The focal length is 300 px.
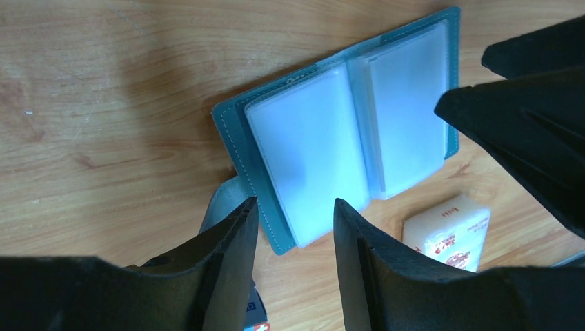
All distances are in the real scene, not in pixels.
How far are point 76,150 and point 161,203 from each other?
0.146 feet

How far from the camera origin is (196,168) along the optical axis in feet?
0.504

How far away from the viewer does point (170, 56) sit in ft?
0.421

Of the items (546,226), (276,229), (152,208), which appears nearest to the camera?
(152,208)

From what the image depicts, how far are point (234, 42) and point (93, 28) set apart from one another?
55 mm

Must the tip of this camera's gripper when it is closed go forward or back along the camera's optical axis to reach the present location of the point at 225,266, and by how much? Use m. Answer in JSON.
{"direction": "back", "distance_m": 0.071}

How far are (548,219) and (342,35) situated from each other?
0.378 m

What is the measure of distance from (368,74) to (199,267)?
5.20 inches

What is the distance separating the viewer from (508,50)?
158mm

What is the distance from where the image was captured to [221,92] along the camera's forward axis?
14.3cm

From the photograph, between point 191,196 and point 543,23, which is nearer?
point 191,196

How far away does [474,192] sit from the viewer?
0.886 feet

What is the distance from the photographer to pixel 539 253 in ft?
1.298

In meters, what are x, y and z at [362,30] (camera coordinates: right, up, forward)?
(0.035, 0.075, 0.161)

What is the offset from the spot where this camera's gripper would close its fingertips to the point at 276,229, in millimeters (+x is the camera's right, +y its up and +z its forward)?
(-11, -19, 30)

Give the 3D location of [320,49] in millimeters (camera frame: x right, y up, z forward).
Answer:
(12, 62, 155)

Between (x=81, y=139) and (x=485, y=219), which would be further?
(x=485, y=219)

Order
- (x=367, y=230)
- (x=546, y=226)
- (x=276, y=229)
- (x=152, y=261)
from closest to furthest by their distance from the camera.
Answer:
(x=152, y=261), (x=367, y=230), (x=276, y=229), (x=546, y=226)

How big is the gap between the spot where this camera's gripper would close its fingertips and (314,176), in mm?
25

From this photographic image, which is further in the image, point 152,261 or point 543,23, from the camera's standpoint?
point 543,23

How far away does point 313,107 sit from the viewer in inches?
5.97

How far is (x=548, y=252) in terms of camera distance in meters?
0.406

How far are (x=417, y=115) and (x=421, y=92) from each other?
0.047 feet

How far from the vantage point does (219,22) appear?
13.1 centimetres

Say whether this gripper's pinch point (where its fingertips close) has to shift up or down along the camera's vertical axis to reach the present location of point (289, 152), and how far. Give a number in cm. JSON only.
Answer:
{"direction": "up", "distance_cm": 2.5}

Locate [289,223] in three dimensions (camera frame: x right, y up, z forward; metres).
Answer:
(-0.005, -0.032, 0.172)

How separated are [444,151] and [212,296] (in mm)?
199
